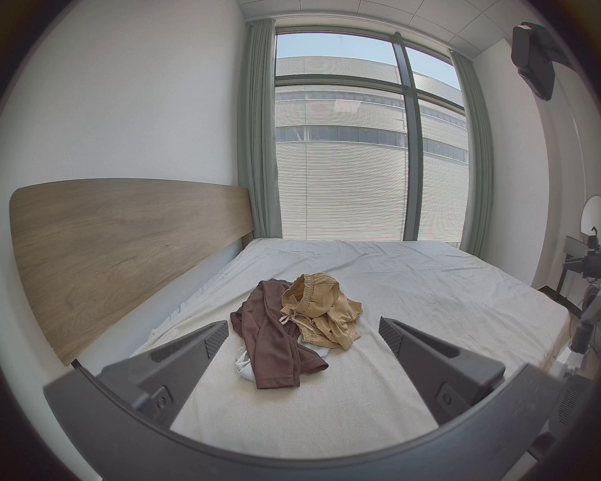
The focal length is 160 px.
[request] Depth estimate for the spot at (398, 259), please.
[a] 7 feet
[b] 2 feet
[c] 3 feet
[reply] [c]
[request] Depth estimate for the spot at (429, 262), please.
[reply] 3 feet
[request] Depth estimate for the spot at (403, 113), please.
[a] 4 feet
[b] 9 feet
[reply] [a]
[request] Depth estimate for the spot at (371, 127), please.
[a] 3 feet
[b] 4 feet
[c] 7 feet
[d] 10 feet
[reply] [b]
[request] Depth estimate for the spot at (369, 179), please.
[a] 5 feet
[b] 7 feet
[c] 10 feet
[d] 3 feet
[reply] [a]
